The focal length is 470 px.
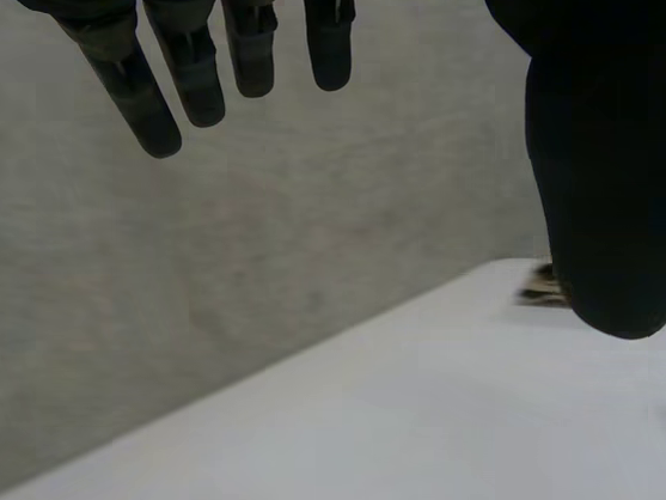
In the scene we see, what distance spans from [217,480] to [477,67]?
904 mm

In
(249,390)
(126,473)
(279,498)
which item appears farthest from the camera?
(249,390)

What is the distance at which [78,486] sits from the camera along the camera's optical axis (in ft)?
1.731

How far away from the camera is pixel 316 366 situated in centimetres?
68.3

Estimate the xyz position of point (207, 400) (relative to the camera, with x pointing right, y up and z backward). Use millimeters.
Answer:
(-180, -217, -674)

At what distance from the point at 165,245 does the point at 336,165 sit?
0.312 metres

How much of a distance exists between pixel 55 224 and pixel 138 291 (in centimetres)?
13.0

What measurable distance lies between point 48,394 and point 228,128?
0.430 metres

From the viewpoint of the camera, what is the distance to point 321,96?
0.785m

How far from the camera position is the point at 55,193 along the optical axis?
0.591 metres

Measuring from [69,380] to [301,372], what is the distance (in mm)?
301

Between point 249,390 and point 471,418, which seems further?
point 249,390

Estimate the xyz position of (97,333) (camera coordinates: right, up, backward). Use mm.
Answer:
(-308, -109, -615)

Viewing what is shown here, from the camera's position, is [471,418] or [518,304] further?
[518,304]

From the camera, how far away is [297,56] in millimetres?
763

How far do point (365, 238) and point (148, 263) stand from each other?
0.363 metres

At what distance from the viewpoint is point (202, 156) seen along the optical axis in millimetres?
686

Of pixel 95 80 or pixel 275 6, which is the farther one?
pixel 275 6

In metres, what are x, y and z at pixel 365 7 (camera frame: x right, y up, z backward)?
(0.058, 0.429, -0.833)

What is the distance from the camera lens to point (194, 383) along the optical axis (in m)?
0.679

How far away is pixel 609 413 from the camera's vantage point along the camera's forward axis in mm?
396

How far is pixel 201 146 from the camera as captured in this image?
685 mm

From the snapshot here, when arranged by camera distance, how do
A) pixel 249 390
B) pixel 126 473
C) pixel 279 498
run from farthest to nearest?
pixel 249 390, pixel 126 473, pixel 279 498
